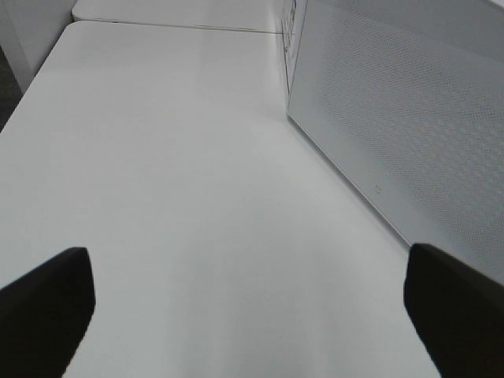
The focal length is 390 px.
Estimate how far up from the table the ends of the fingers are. I'd estimate 0.230 m.
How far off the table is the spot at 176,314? Its height is 0.000 m.
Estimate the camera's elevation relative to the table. It's 0.339 m up.
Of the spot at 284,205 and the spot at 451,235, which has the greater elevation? It's the spot at 451,235.
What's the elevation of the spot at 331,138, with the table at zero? Its height is 0.035 m.
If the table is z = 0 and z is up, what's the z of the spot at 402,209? Its height is 0.037 m.
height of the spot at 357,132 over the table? Its height is 0.071 m.
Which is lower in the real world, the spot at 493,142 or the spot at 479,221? The spot at 479,221 is lower.
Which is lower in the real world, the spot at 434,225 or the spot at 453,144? The spot at 434,225 is lower.
